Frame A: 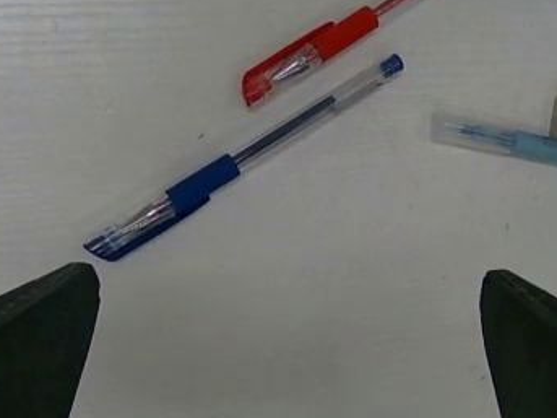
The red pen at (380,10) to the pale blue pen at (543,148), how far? It's about 0.099 m.
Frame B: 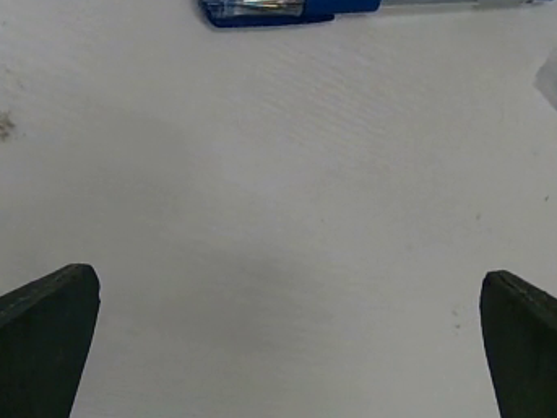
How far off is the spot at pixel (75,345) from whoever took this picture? It's about 0.140 m away.
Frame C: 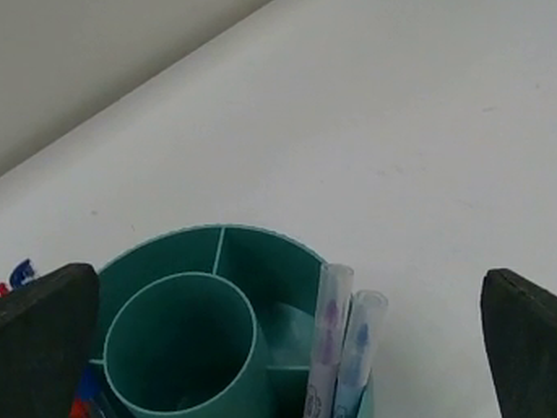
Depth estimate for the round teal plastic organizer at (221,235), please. 0.311 m.
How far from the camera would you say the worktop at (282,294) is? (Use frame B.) It's 0.256 m away.
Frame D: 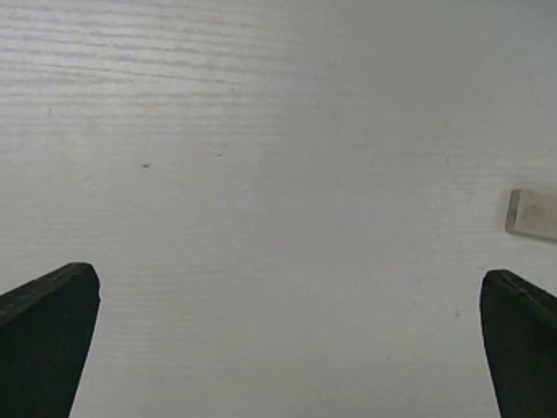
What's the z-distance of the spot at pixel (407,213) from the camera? Roughly 0.303 m.
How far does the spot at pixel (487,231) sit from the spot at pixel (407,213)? Looks like 0.042 m.
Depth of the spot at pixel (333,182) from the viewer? Roughly 0.301 m.
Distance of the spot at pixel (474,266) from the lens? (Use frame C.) The camera is 0.385 m from the spot at pixel (474,266).
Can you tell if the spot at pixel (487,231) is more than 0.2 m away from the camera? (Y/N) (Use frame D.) Y
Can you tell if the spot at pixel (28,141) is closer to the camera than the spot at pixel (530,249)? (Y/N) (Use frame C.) N
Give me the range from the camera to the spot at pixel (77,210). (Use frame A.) Somewhere near 0.247 m.
